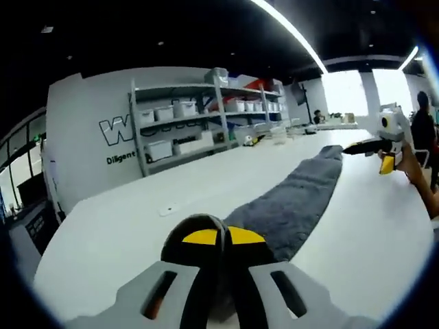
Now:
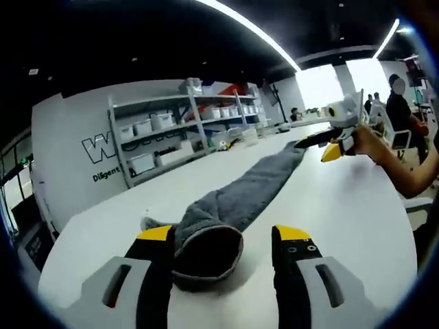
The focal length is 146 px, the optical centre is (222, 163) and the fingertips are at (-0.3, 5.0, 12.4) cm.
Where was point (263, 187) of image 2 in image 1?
[313, 196]
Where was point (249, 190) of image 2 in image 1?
[299, 199]
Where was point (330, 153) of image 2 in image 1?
[387, 166]
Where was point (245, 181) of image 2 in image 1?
[292, 187]
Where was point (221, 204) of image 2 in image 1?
[272, 215]
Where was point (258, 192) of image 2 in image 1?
[310, 203]
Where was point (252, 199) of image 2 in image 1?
[305, 211]
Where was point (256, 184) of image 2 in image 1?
[305, 192]
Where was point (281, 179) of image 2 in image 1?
[331, 189]
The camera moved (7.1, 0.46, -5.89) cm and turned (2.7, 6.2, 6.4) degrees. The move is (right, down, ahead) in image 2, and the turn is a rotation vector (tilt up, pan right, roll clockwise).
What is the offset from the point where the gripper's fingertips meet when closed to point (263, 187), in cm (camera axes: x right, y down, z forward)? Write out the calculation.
Match in image 1: (313, 196)
Lens distortion: too large to triangulate
Depth ≈ 32.1 cm
Right of the camera ≈ 9.3 cm
Down from the camera ≈ 5.4 cm
From the fingertips = (right, down, depth) - fingertips = (9.3, 5.4, 32.1) - (-0.3, 5.0, 12.4) = (9.6, 0.4, 19.7) cm
Between the fingers? no
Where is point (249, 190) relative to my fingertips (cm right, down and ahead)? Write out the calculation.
Match in image 1: (299, 199)
Lens distortion: too large to triangulate
Depth ≈ 32.7 cm
Right of the camera ≈ 6.2 cm
Down from the camera ≈ 6.2 cm
From the fingertips = (right, down, depth) - fingertips = (6.2, 6.2, 32.7) - (-0.3, 5.0, 12.4) = (6.5, 1.2, 20.3) cm
Between the fingers? no
